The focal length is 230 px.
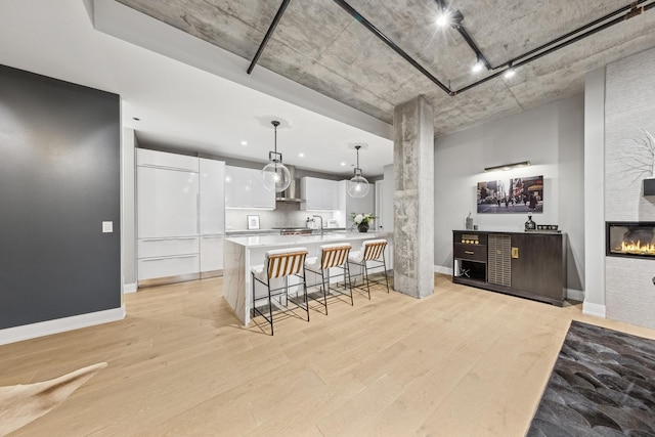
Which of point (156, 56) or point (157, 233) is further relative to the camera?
point (157, 233)

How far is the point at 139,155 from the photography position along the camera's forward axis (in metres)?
4.01

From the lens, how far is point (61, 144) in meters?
2.60

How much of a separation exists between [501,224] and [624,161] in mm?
1770

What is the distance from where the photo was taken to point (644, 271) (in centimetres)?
263

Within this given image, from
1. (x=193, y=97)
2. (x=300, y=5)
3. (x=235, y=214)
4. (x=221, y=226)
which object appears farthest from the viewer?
(x=235, y=214)

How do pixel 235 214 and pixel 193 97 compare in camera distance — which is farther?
pixel 235 214

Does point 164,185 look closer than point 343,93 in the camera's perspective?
No

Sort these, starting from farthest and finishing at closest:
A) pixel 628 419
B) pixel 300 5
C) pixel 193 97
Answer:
pixel 193 97 > pixel 300 5 > pixel 628 419

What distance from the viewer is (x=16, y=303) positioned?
7.86 feet

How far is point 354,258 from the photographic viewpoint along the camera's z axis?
374cm

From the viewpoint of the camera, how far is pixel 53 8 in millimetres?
1745

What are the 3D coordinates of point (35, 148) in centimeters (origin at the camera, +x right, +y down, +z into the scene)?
(-318, -76, 248)

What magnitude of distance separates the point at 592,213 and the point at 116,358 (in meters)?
5.64

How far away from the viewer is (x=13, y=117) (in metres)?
2.39

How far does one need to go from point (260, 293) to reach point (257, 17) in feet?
10.4

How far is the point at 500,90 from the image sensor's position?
3.46 m

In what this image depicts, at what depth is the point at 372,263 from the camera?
4.77 m

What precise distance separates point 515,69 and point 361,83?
1863 millimetres

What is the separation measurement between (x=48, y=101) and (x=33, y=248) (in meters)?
1.62

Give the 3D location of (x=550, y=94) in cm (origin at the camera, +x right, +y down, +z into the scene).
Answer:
(347, -193, 355)

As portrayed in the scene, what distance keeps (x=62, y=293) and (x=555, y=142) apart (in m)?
7.18

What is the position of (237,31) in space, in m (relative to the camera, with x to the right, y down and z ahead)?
(-0.91, -1.91, 2.32)
